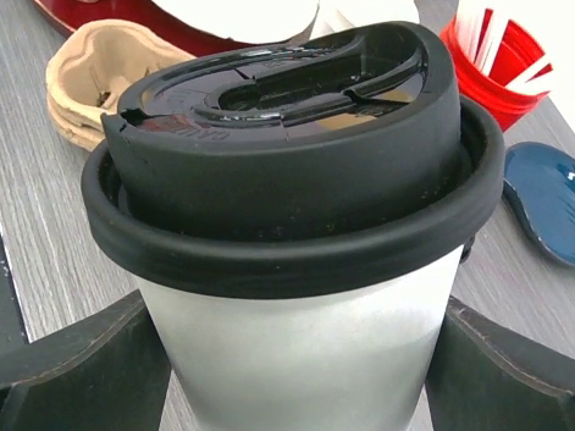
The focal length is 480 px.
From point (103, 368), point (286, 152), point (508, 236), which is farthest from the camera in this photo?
point (508, 236)

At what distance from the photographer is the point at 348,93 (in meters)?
0.093

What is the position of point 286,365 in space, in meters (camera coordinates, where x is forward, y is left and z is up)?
(0.089, 0.000, -0.028)

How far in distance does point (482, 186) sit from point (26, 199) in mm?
371

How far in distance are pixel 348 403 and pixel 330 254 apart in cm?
4.5

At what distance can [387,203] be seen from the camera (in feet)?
0.258

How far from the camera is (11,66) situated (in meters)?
0.421

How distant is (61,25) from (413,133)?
1.455 ft

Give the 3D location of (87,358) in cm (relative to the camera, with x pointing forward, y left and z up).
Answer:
(8.6, 3.6, -2.6)

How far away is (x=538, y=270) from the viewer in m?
0.512

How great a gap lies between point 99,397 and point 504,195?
1.795ft

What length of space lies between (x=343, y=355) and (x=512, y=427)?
0.031 meters

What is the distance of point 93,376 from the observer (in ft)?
0.287

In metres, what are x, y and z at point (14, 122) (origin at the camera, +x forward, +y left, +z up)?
(0.397, 0.222, 0.075)

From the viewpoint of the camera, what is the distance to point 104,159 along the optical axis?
9.6 centimetres

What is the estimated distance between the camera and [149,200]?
8.2cm

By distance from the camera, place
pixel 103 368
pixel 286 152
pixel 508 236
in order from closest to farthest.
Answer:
1. pixel 286 152
2. pixel 103 368
3. pixel 508 236

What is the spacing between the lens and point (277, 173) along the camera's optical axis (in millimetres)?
71

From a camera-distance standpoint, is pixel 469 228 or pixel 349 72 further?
pixel 349 72

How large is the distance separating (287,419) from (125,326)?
40mm

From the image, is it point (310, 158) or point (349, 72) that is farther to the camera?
point (349, 72)

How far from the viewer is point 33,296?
33.8 cm
